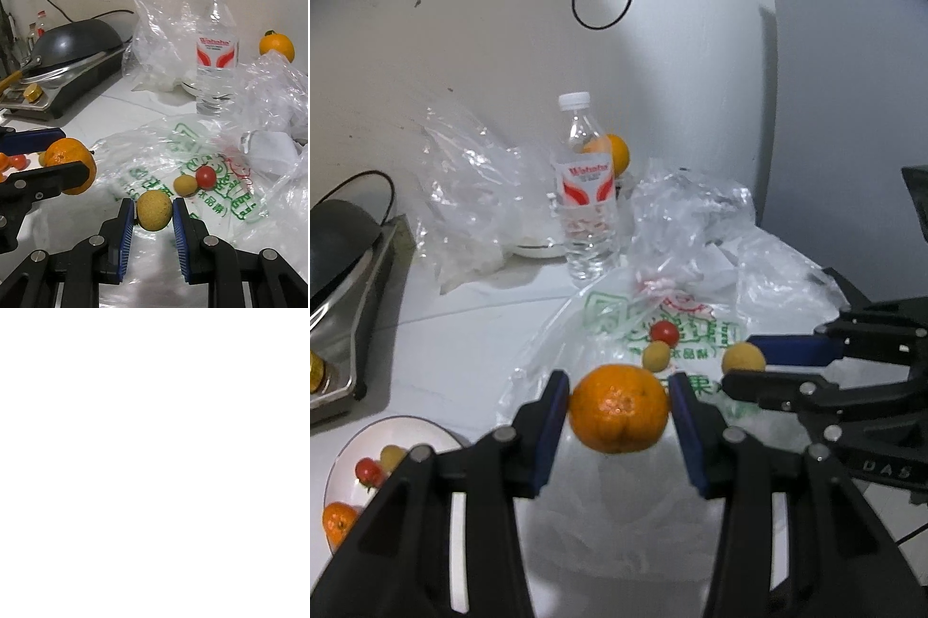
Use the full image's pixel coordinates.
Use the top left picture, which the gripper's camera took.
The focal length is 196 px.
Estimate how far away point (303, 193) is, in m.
0.16
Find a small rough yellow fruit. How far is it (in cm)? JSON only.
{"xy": [154, 211], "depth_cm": 11.1}
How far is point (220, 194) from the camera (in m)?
0.22
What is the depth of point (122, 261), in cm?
7.2
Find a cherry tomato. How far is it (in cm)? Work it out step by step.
Position in the image: (205, 176)
Edge pixels: (196, 181), (216, 174)
Size in the image = sqrt((216 - 196)^2 + (181 - 174)^2) = 21 px
Actual size ≈ 2.5 cm
Distance from the camera = focal length * actual size / size in the image = 196 * 2.5 / 21 = 23.3 cm
